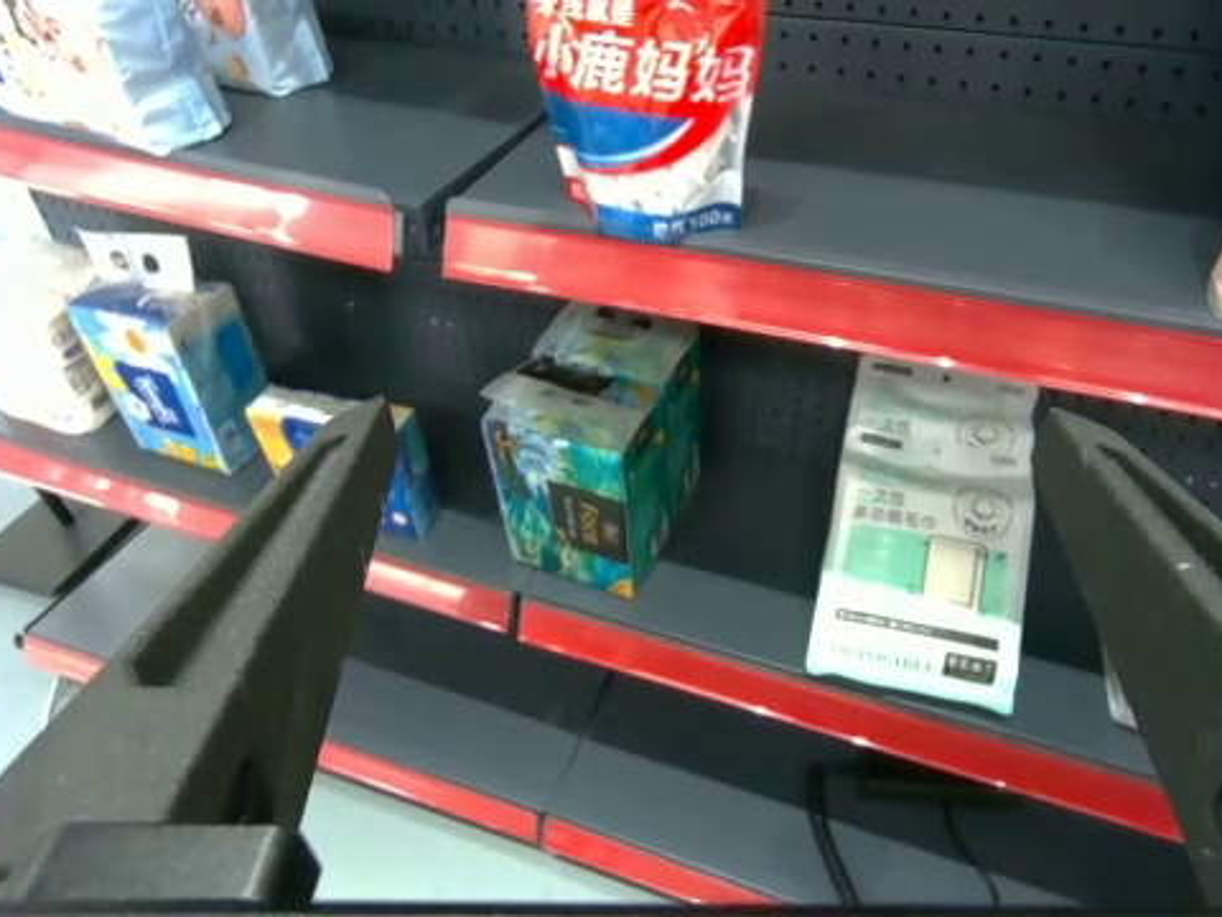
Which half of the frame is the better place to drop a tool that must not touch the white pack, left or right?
Left
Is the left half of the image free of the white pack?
Yes
